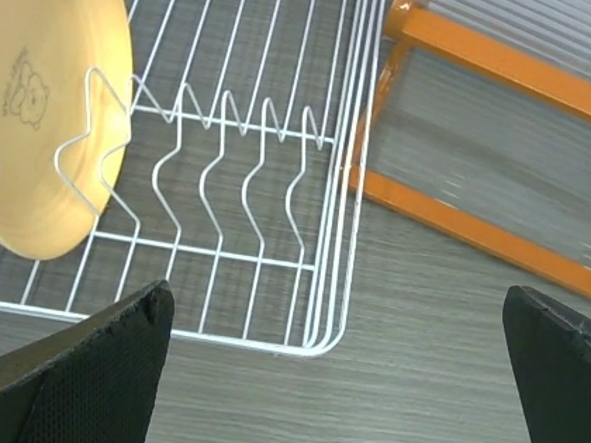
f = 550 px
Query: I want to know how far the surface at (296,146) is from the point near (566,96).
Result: 21.8 centimeters
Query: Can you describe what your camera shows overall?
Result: A white wire dish rack sits on a grey, wood-grain surface, with a yellow plate-like item standing in it on the left. To the right is part of an orange-brown frame, and two dark gripper fingers show at the lower left and right edges.
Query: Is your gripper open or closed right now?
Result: It is open.
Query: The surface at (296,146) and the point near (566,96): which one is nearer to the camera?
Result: the point near (566,96)
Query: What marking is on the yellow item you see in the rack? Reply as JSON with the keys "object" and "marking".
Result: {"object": "yellow plate-like item", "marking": "line drawing of a cartoon animal"}
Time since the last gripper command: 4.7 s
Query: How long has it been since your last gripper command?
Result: 4.7 s
